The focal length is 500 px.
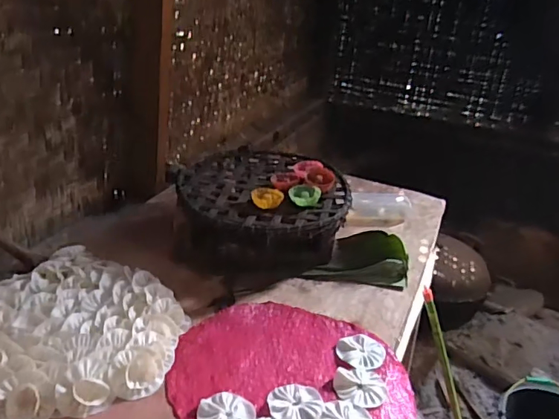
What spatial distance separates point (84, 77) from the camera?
114.4 cm

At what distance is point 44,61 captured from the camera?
1.03m

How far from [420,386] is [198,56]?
5.083 ft

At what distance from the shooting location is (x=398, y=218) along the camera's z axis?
1235 mm

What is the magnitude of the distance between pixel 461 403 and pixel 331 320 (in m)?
1.41

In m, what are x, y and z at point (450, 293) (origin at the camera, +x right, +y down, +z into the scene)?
(0.639, 0.316, 1.891)

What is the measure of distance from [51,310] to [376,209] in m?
0.77

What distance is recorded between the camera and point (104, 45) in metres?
1.16

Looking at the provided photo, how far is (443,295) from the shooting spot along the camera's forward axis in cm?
189.2

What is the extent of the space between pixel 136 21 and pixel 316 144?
128.3 cm

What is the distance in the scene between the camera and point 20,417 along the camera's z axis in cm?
63.6

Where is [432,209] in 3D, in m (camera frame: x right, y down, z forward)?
(0.384, 0.001, 1.267)

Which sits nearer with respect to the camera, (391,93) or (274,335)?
(274,335)

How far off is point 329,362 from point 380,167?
1.76 m

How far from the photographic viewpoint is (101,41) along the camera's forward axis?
1155 millimetres

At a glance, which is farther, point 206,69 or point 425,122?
point 425,122

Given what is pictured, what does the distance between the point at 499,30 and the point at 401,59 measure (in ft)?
1.44

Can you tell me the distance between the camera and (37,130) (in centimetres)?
107.7

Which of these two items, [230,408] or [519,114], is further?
[519,114]

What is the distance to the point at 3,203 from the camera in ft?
3.46

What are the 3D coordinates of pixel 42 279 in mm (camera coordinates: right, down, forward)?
(-404, 120, 861)

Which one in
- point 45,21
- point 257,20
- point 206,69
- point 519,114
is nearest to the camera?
point 45,21

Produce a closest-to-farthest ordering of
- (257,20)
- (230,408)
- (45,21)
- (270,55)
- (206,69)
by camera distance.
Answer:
1. (230,408)
2. (45,21)
3. (206,69)
4. (257,20)
5. (270,55)
